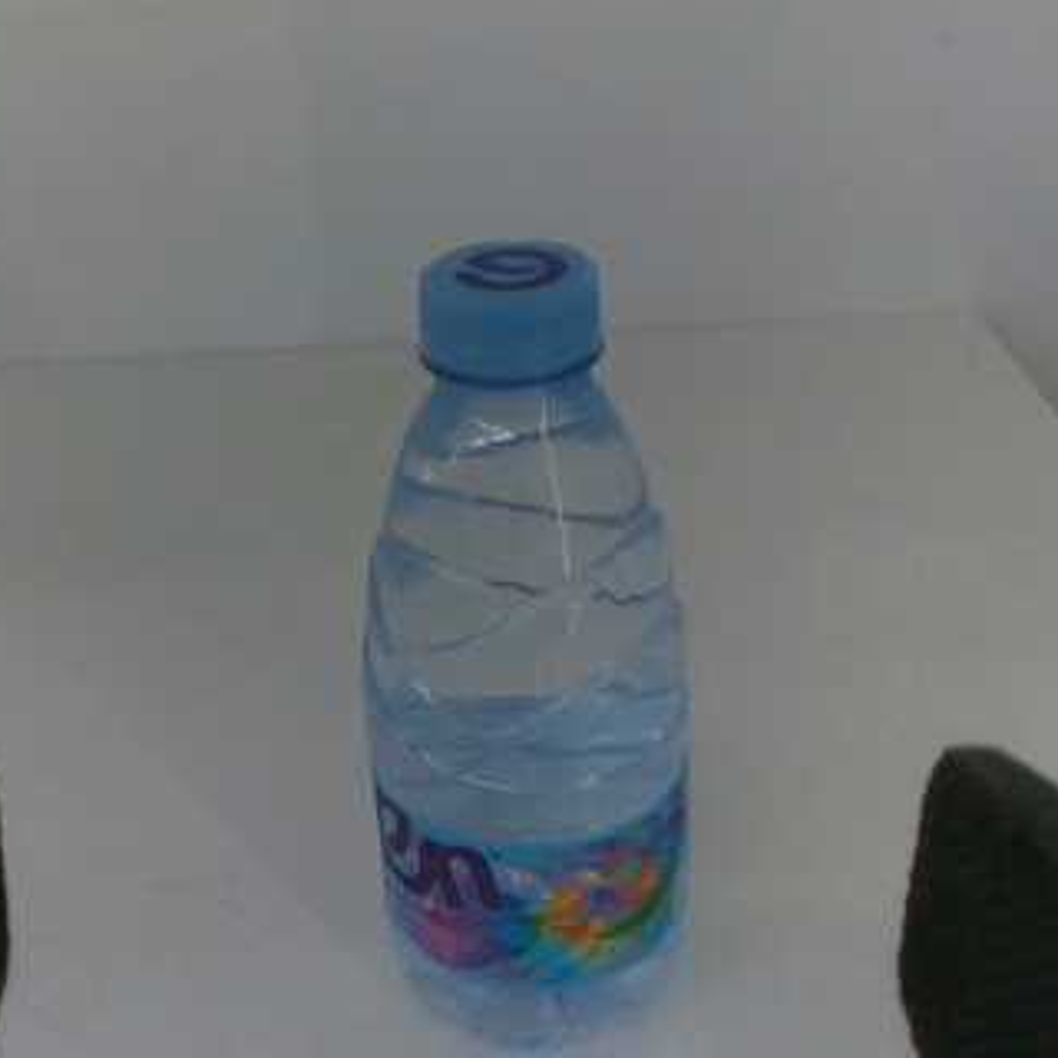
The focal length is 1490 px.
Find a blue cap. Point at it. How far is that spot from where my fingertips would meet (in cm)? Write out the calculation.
Where the fingertips would meet: pixel (460, 859), depth ≈ 11.9 cm
Blue cap: pixel (514, 328), depth ≈ 24.5 cm
Ahead = object depth - fingertip depth = 24.5 - 11.9 = 12.6 cm
Right of the fingertips ≈ 1.6 cm
Down from the fingertips ≈ -5.3 cm
Total distance = √(ahead² + right² + down²) = √(12.6² + 1.6² + (-5.3)²) = 13.8 cm
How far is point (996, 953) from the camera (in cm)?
10.3
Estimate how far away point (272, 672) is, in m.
0.438
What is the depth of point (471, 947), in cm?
29.5
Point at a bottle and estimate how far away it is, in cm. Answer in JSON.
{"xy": [527, 623], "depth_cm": 26.5}
